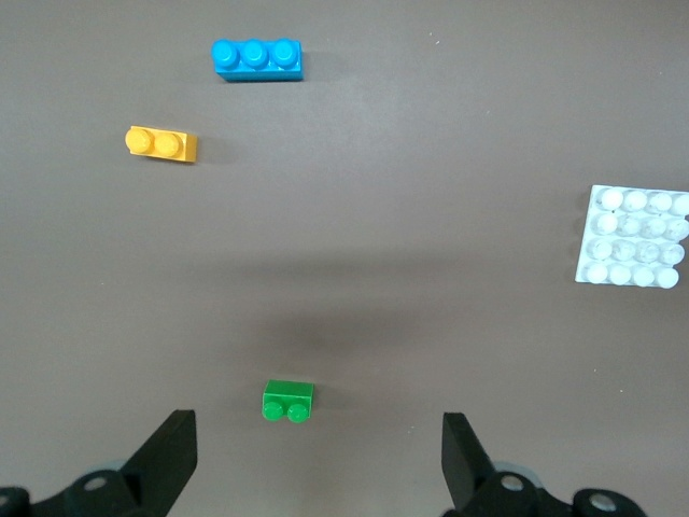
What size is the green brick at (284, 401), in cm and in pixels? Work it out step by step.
True span ≈ 6.4 cm
Opposite edges: (262, 399), (312, 404)
Apparent span = √((312 − 262)² + (404 − 399)²) = 50 px
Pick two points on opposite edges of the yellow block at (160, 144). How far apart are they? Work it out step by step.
True span ≈ 3.1 cm
Opposite edges: (159, 158), (163, 130)
Apparent span = √((163 − 159)² + (158 − 130)²) = 28 px
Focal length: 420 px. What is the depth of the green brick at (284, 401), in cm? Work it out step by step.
Distance = focal length × true span ÷ apparent span = 420 × 6.4 ÷ 50 = 53.8 cm
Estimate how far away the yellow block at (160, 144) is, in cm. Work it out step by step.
Distance = focal length × true span ÷ apparent span = 420 × 3.1 ÷ 28 = 46.5 cm
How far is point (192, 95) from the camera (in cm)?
49.2
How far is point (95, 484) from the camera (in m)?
0.106
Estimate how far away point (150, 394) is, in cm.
57.2
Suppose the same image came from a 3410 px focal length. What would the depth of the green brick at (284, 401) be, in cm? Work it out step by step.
Distance = focal length × true span ÷ apparent span = 3410 × 6.4 ÷ 50 = 436.5 cm
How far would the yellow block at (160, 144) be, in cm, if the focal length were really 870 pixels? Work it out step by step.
Distance = focal length × true span ÷ apparent span = 870 × 3.1 ÷ 28 = 96.3 cm
